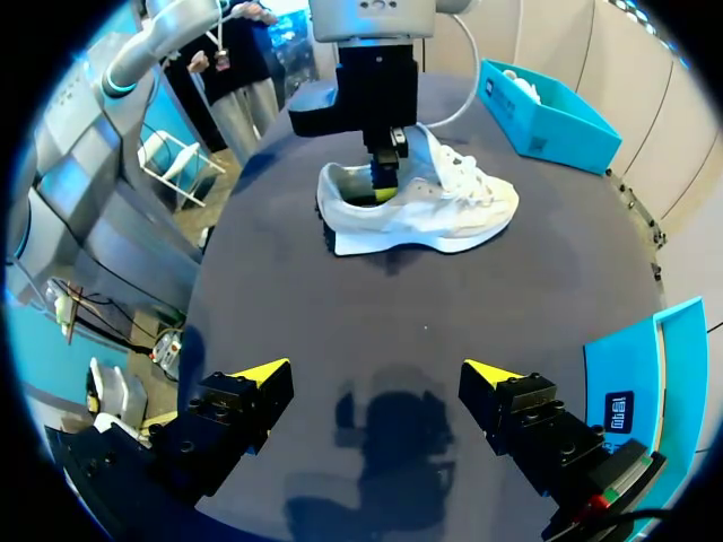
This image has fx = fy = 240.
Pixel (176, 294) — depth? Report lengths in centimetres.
53.6
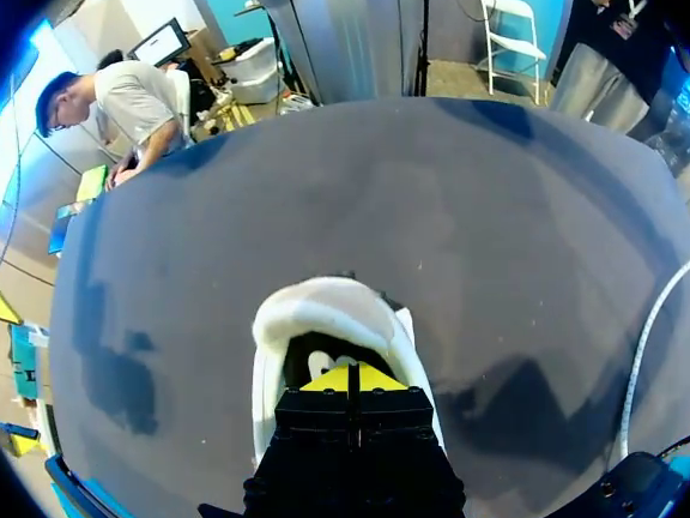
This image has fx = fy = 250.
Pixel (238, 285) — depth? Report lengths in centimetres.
22.4
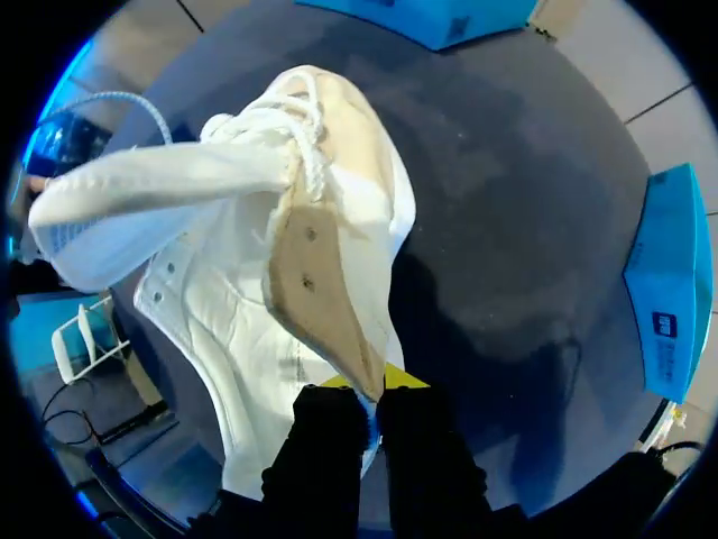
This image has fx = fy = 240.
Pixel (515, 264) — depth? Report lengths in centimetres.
20.5
